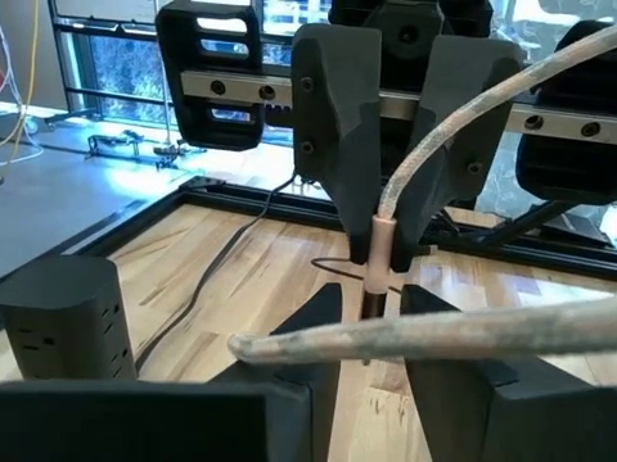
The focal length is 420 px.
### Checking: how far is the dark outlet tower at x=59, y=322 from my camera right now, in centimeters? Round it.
26 cm

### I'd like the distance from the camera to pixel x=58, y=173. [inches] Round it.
121 in

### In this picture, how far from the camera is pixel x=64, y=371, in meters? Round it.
0.27 m

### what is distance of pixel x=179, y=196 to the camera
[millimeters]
781 mm

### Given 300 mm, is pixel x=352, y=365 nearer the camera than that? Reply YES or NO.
NO

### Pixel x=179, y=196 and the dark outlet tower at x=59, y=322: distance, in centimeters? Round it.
54 cm

